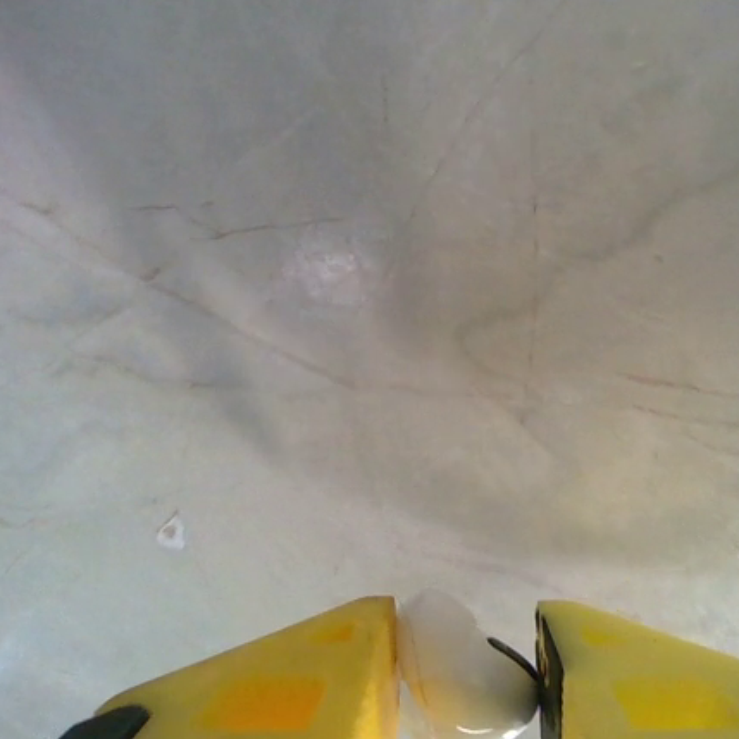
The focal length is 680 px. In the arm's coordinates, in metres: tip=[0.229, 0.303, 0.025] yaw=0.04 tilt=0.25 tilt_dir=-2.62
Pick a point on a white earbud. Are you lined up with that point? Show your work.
White earbud: pixel (462, 679)
Where the gripper would land: (467, 634)
Gap right in the image ≈ 0.001 m
Gap up in the image ≈ 0.001 m
Image right, in the arm's axes = (cos(yaw), sin(yaw)) = (cos(0.04), sin(0.04)) = (0.999, 0.040)
Image up, in the arm's axes = (-sin(yaw), cos(yaw)) = (-0.040, 0.999)
Move = gap right · image right + gap up · image up = 0.001 · (0.999, 0.040) + 0.001 · (-0.040, 0.999) = (0.001, 0.001) m
Goal = tip + move = (0.229, 0.303) + (0.001, 0.001) = (0.230, 0.304) m
Distance to move = √(0.001² + 0.001²) = 0.001 m
Lined up (within 0.02 m)? 0.001 < 0.02, so yes
